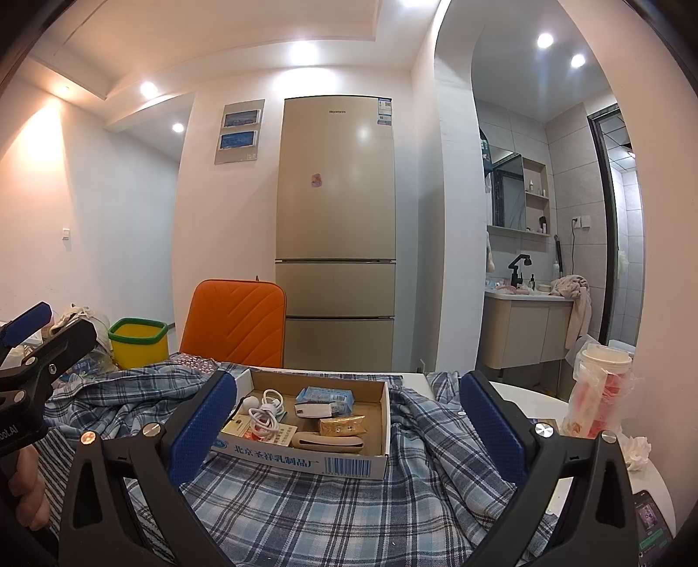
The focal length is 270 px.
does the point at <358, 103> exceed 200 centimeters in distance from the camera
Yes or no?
no
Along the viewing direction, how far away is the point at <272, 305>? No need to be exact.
63 centimeters
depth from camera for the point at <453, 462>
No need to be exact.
23 centimeters
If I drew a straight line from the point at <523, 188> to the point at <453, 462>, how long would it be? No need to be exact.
200 centimeters
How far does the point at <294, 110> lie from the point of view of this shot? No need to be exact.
103 centimeters
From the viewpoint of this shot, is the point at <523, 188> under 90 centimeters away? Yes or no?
no
